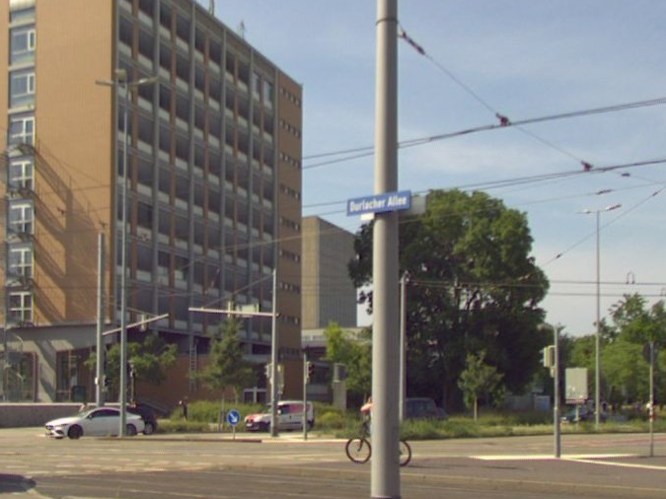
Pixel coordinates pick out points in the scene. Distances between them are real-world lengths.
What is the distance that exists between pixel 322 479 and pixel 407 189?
36.9 feet

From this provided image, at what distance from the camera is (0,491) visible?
17.4 metres

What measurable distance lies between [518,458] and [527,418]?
161 feet

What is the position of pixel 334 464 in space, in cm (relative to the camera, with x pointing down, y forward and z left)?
(565, 2649, -4)

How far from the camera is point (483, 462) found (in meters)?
28.2

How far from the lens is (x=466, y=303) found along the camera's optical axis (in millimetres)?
82901

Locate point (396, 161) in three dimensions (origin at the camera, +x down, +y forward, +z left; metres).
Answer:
(-0.99, 12.16, -0.69)

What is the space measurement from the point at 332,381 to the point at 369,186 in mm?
65969

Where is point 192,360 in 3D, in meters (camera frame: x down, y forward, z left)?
(8.64, 78.29, 11.25)

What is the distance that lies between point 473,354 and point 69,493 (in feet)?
214

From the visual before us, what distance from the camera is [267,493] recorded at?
17.9 meters

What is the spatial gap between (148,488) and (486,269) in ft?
216

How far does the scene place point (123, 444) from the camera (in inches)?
1484

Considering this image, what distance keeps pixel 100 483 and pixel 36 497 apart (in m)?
3.41

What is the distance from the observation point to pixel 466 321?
81.2 meters

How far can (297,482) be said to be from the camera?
2111 centimetres

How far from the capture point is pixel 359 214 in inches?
476

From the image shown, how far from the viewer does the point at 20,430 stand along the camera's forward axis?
56389 mm
